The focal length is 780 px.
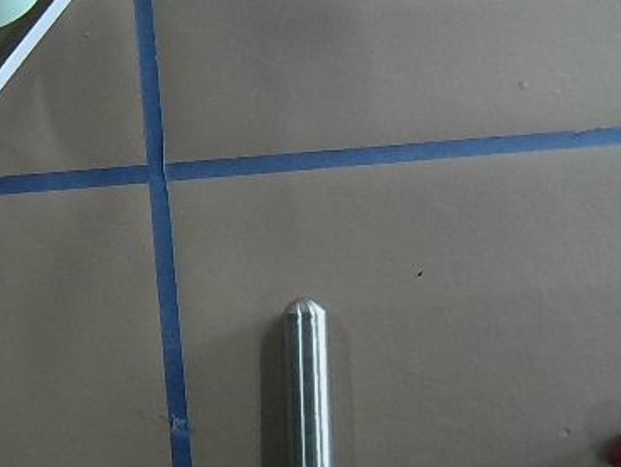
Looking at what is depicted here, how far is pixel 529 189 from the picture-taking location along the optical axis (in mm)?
437

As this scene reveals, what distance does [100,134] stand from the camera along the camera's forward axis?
412 mm

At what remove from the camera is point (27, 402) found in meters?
0.39

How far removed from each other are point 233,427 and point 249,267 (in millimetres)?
84

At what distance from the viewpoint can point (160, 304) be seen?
0.40 metres

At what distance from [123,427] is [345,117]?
20.2cm

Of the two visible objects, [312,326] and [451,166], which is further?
[451,166]

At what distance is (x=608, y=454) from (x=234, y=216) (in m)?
0.24

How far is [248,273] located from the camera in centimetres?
41.2

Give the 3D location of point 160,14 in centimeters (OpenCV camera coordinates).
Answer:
(-8.1, -11.8, 42.5)

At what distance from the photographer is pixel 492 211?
0.43 meters

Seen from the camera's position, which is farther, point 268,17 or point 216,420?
point 268,17

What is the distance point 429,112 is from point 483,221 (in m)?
0.07

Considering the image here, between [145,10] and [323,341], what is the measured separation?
7.92 inches

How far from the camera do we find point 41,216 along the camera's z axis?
403mm

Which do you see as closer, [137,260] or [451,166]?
[137,260]

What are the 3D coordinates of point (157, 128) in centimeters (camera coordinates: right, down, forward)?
(-8.2, -5.6, 41.7)

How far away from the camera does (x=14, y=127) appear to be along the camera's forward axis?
40.7 centimetres

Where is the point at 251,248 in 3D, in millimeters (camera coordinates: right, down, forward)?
(-31, 8, 414)

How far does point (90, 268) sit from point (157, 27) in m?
0.14

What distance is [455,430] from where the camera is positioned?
0.41 m
